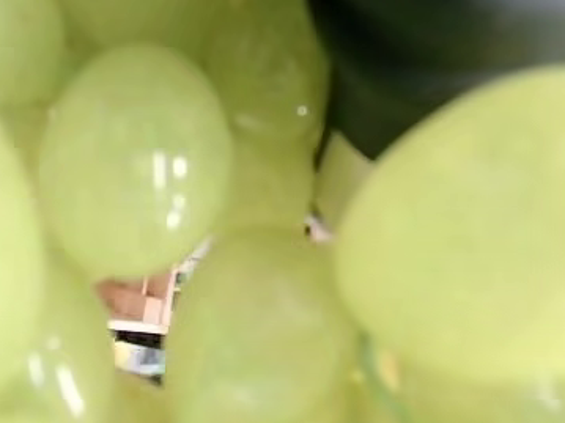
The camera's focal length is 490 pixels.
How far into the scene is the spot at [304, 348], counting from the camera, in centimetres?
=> 7 centimetres from the camera.
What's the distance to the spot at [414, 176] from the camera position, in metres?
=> The spot at [414, 176] sits about 0.06 metres away.
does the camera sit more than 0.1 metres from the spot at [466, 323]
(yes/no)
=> No
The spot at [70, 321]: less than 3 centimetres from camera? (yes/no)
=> No
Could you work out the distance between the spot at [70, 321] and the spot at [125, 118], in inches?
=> I'd say 1 inch.
